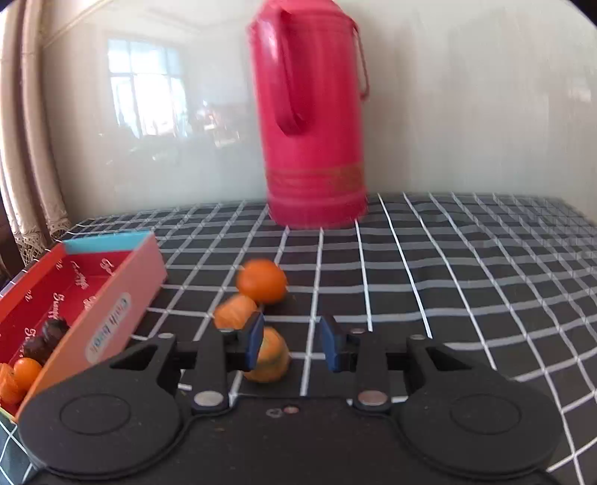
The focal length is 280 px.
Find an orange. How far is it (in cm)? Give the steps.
Pixel: (260, 280)
Endpoints: (241, 268), (285, 294)
Size in the image = √((285 − 241)² + (294 − 268)²) = 51 px
True size ≈ 4.3 cm
Depth = focal length × true size / size in the image = 280 × 4.3 / 51 = 23.6 cm
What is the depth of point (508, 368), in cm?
14.2
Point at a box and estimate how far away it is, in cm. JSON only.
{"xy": [67, 283], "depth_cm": 28.1}
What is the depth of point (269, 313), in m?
0.23
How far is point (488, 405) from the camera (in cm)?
4.4
